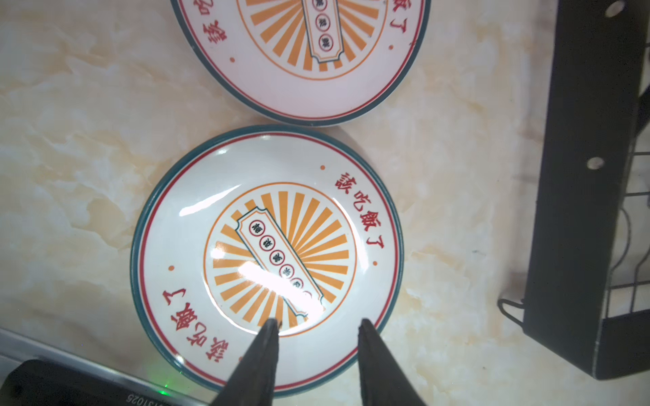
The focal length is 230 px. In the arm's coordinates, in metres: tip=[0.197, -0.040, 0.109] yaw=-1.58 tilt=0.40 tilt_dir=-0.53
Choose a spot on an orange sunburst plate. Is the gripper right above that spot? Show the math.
Orange sunburst plate: at (267, 260)
Where the gripper would land: (292, 251)
Error right in the image ≈ -0.021 m
Error up in the image ≈ -0.006 m
Image right, in the arm's axes = (cos(yaw), sin(yaw)) = (cos(-1.58), sin(-1.58)) = (-0.009, -1.000)
Image up, in the arm's axes = (-sin(yaw), cos(yaw)) = (1.000, -0.009)
Move = error right × image right + error up × image up = -0.021 × (-0.009, -1.000) + (-0.006) × (1.000, -0.009) = (-0.006, 0.021) m
Goal = tip + move = (0.197, -0.040) + (-0.006, 0.021) = (0.191, -0.019) m
Length of the move = √((-0.006)² + 0.021²) = 0.022 m
Lined up (within 0.02 m)? 0.022 ≥ 0.02, so no
